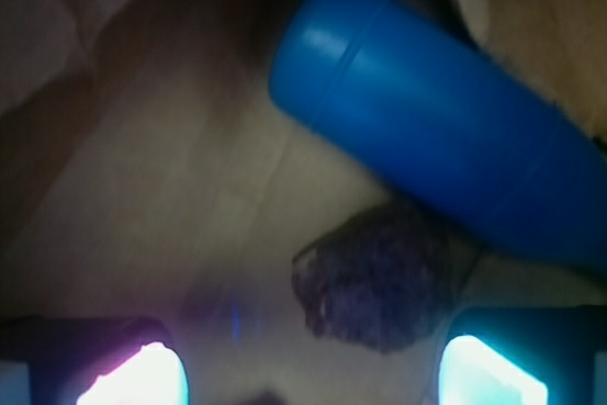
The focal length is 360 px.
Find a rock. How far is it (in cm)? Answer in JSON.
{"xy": [378, 274], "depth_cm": 8.2}
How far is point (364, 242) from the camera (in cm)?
8.3
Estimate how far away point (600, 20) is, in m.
0.093
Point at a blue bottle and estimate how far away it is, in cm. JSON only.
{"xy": [459, 133], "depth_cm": 7.5}
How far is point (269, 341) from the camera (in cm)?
10.1
